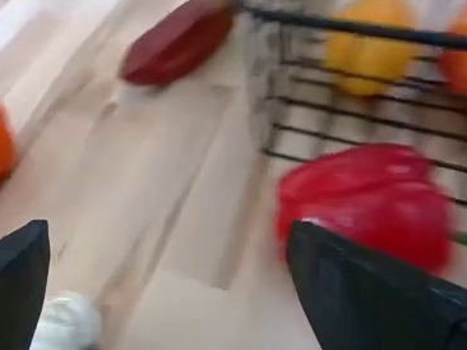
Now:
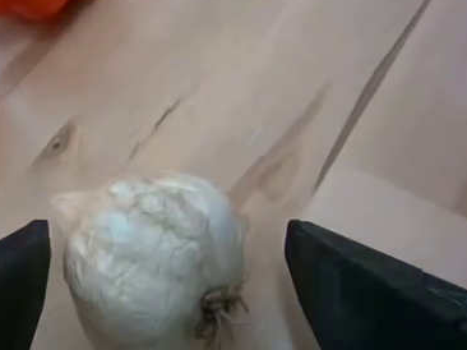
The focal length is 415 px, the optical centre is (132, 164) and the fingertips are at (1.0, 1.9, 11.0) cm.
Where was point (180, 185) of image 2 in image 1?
[64, 298]
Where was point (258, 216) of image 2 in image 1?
[116, 303]
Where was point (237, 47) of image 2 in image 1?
[101, 202]
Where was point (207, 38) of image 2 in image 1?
[83, 198]
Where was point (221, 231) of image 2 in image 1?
[86, 319]
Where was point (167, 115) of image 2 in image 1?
[63, 250]
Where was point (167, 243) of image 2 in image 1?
[58, 329]
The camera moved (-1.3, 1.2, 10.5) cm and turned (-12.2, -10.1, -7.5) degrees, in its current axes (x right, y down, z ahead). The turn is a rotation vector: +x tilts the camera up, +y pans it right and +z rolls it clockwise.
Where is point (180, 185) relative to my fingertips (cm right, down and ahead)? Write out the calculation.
Same point in image 1: (64, 298)
Lens distortion: small
Without the rotation = (64, 298) rotated by (12.2, 10.1, 7.5) degrees = (129, 199)
Disparity in x = 129 - 180 = -51 px
Pixels from centre = 129 - 132 = -3 px
Depth = (focal length × move right - pixels from centre × move ahead) / disparity = (415 × (-1.3) - (-3) × 10.5) / (-51) = (-539.5 - (-31.5)) / (-51) = -508 / (-51) = 10.0 cm
Right of the camera = (x - centre x) × depth / focal length = (180 - 132) × 10.0 / 415 = 1.2 cm
Down from the camera = (y - centre y) × depth / focal length = (185 - 164) × 10.0 / 415 = 0.5 cm
Offset = (right, down, depth) - fingertips = (1.2, 0.5, 10.0) - (1.0, 1.9, 11.0) = (0.2, -1.4, -1.0) cm
Would the fingertips close on that exact spot? maybe
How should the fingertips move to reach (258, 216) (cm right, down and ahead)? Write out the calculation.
Same point in image 1: (116, 303)
Lens distortion: small
Without the rotation = (116, 303) rotated by (12.2, 10.1, 7.5) degrees = (177, 212)
Disparity in x = 177 - 258 = -81 px
Pixels from centre = 177 - 132 = 45 px
Depth = (focal length × move right - pixels from centre × move ahead) / disparity = (415 × (-1.3) - 45 × 10.5) / (-81) = (-539.5 - 472.5) / (-81) = -1012 / (-81) = 12.5 cm
Right of the camera = (x - centre x) × depth / focal length = (258 - 132) × 12.5 / 415 = 3.8 cm
Down from the camera = (y - centre y) × depth / focal length = (216 - 164) × 12.5 / 415 = 1.6 cm
Offset = (right, down, depth) - fingertips = (3.8, 1.6, 12.5) - (1.0, 1.9, 11.0) = (2.8, -0.3, 1.5) cm
Would the fingertips close on that exact spot? no
